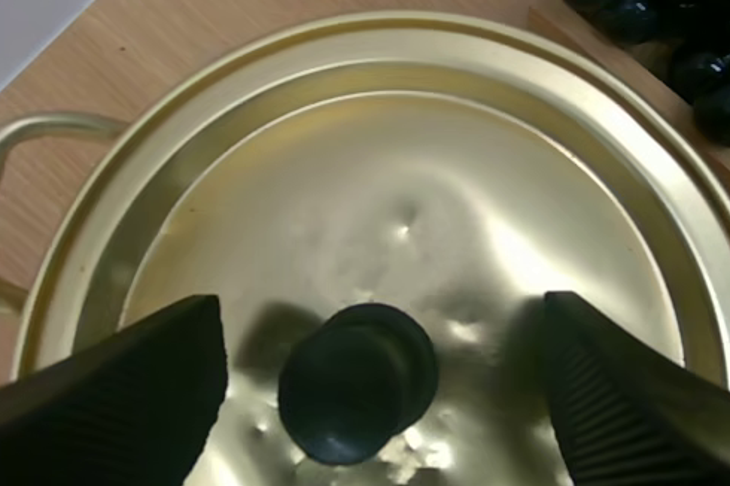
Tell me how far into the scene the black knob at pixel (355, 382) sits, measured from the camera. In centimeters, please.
9.9 centimeters
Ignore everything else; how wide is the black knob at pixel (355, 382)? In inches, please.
0.9 inches
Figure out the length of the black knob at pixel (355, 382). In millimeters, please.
33 millimeters
